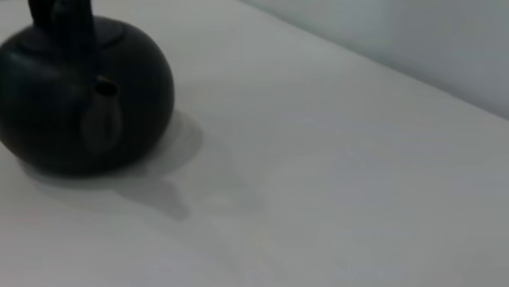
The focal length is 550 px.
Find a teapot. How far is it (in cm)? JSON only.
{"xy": [78, 88], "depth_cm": 33.2}
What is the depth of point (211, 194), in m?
0.363
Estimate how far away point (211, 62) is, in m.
0.547
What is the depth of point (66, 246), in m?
0.325
